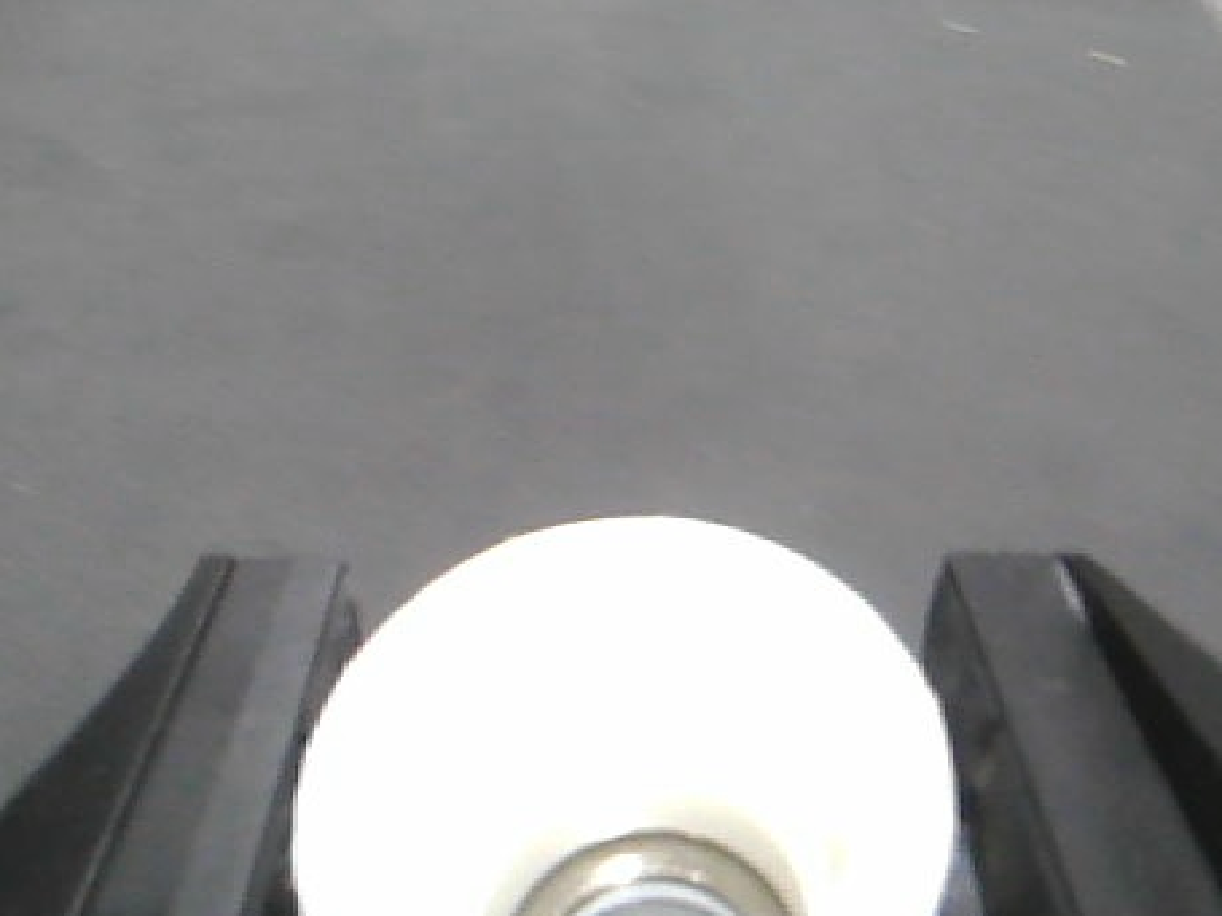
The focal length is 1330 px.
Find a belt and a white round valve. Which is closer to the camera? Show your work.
Belt: at (586, 173), depth: about 71.1 cm
White round valve: at (619, 750), depth: about 12.2 cm
Comparison: 12.2 < 71.1
Answer: white round valve
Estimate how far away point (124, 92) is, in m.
0.736
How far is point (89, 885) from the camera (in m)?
0.079
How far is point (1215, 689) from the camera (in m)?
0.093
